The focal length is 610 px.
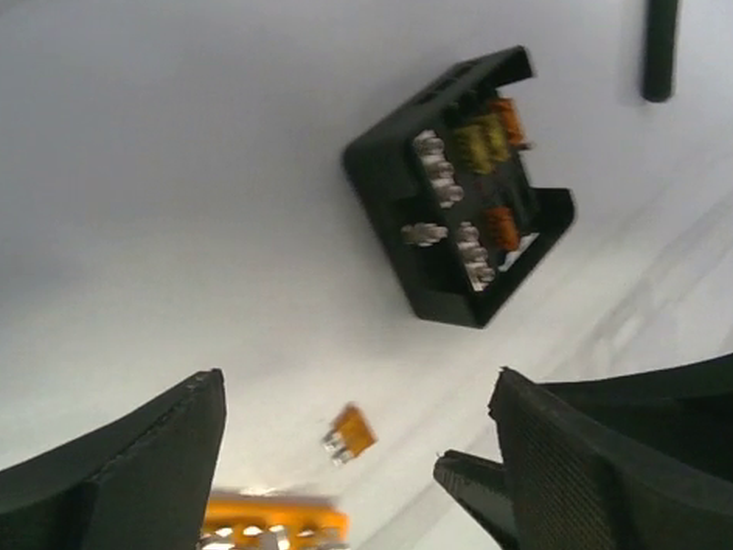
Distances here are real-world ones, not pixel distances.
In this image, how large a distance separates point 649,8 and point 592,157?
0.11m

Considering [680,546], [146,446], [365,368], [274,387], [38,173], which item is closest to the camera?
[680,546]

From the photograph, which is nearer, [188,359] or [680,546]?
[680,546]

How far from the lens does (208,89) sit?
0.20 m

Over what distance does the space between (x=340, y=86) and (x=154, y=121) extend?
0.248ft

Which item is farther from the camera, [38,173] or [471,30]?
[471,30]

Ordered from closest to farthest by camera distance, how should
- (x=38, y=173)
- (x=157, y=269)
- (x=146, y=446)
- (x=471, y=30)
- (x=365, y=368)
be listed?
(x=146, y=446), (x=38, y=173), (x=157, y=269), (x=365, y=368), (x=471, y=30)

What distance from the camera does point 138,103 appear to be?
0.18 meters

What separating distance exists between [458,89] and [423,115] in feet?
0.07

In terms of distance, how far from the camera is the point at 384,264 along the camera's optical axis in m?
0.25

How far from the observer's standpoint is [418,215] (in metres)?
0.23

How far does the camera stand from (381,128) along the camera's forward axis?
23.4 centimetres

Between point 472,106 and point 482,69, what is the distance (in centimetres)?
1.5

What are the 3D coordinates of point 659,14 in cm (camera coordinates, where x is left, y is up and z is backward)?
(-18.0, 16.0, -38.1)

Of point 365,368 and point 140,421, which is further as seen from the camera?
point 365,368

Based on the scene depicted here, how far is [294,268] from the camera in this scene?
0.22 meters

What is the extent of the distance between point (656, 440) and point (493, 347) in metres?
0.14

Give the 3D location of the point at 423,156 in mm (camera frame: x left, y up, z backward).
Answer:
(-21, 44, -227)

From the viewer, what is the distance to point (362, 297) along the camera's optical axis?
24.6 cm

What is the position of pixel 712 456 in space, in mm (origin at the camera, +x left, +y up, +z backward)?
(-91, -48, -158)

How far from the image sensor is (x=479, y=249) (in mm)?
248

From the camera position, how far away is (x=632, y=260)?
1.296 ft

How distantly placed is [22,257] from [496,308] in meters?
0.17
